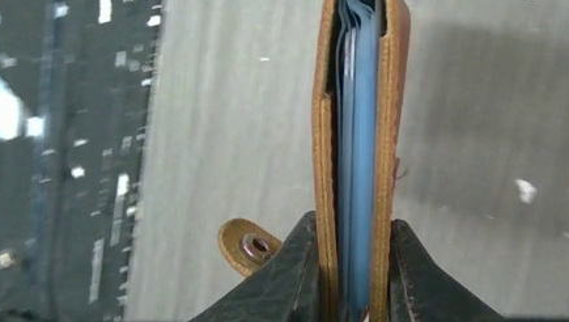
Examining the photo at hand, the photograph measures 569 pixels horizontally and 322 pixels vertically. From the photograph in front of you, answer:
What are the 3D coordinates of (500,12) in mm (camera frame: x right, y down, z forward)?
(92, -63, 230)

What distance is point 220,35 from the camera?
28.3 cm

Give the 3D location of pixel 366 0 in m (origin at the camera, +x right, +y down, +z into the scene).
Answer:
(0.014, -0.026, 0.093)

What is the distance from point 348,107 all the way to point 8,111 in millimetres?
288

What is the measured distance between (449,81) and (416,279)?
0.538 ft

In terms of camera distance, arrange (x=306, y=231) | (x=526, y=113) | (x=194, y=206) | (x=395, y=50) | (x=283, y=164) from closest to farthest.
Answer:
(x=395, y=50) → (x=306, y=231) → (x=526, y=113) → (x=283, y=164) → (x=194, y=206)

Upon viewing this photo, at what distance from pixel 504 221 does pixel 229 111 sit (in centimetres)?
14.2

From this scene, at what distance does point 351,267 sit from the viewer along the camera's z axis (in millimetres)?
103

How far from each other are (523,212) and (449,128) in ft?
0.163

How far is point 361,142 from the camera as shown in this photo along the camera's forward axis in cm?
9.7

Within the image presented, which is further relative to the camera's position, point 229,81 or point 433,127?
point 229,81

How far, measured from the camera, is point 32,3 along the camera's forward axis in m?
0.319

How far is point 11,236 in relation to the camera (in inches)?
13.75

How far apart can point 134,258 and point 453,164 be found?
18.1 cm

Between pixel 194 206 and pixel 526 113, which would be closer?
pixel 526 113

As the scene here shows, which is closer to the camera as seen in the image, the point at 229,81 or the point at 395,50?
the point at 395,50

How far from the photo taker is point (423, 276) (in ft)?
0.322

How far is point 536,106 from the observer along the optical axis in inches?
9.04

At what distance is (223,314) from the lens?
0.281 feet

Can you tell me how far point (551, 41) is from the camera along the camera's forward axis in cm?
22.4

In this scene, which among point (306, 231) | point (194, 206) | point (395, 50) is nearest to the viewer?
point (395, 50)

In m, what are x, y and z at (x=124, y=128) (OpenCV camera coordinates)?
(-0.082, -0.017, 0.312)

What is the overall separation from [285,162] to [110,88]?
0.341 ft
